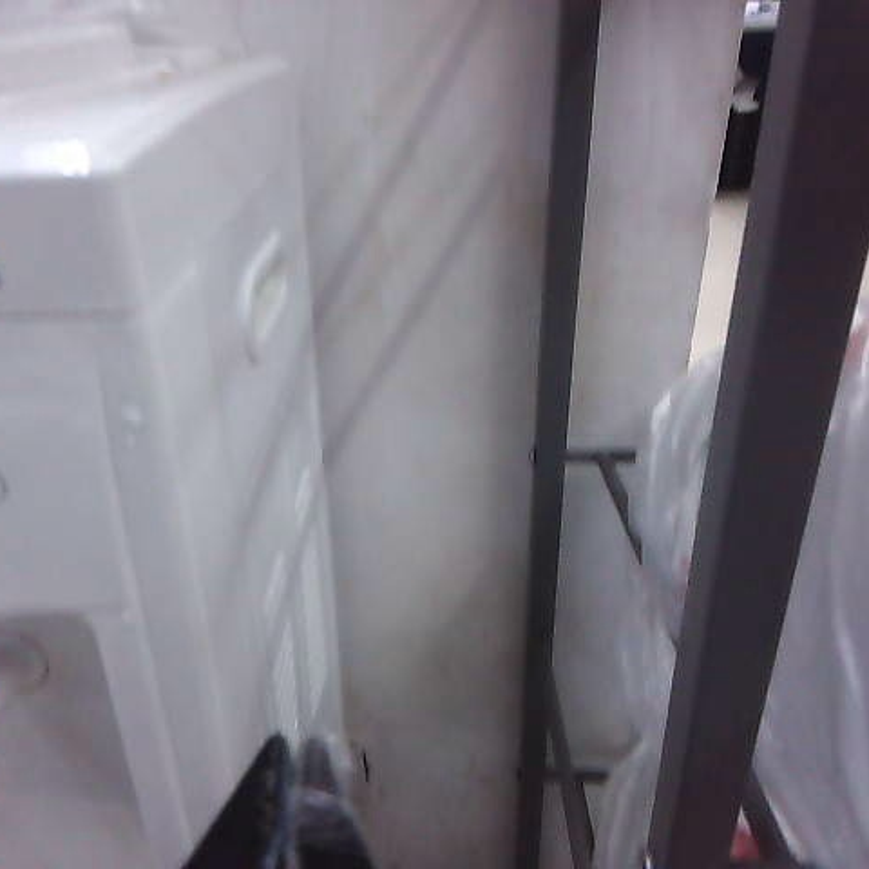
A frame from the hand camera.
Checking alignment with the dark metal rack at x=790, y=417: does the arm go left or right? To grasp the dark metal rack, the jaws have to slide right.
